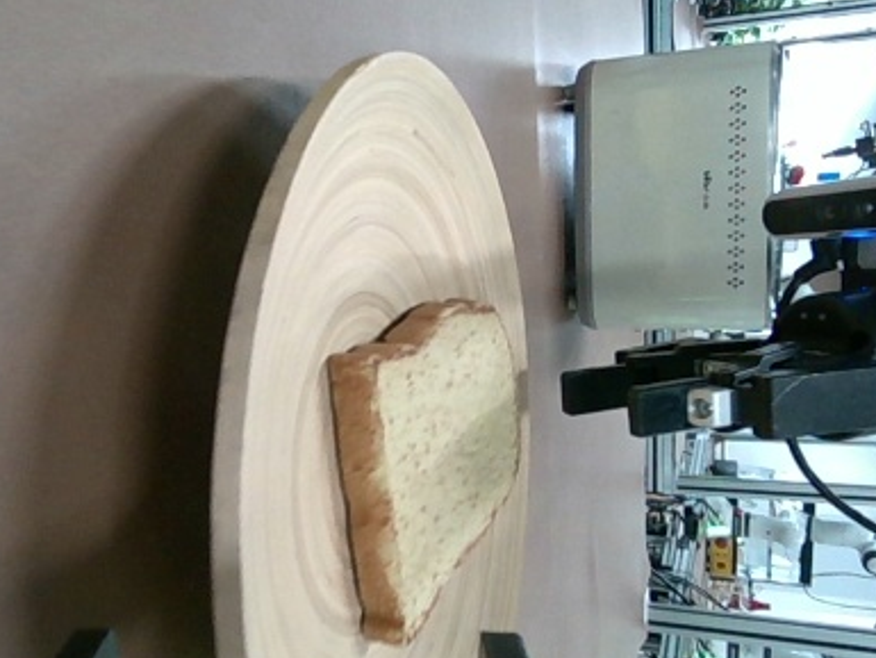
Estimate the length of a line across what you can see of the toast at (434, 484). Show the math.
True span ≈ 11.6 cm
Opposite edges: (413, 308), (447, 582)
Apparent span = √((447 − 413)² + (582 − 308)²) = 276 px
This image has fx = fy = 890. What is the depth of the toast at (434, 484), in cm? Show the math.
Distance from the camera = focal length × true span ÷ apparent span = 890 × 11.6 ÷ 276 = 37.4 cm
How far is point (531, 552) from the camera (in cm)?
69.7
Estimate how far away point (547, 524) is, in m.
0.752
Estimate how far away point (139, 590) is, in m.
0.243
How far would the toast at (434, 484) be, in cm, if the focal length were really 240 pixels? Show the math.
Distance from the camera = focal length × true span ÷ apparent span = 240 × 11.6 ÷ 276 = 10.1 cm
